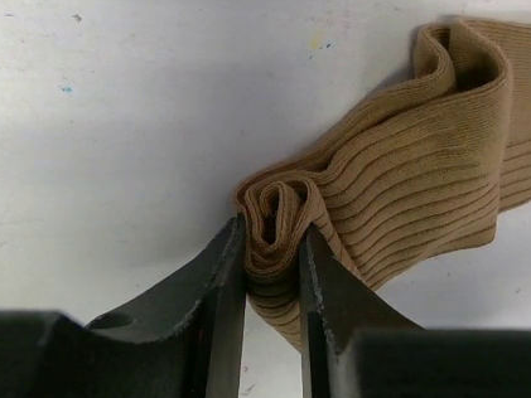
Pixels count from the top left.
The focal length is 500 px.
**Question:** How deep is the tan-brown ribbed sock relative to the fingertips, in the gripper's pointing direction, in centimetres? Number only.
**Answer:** 2.3

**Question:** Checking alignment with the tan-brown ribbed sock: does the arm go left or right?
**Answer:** right

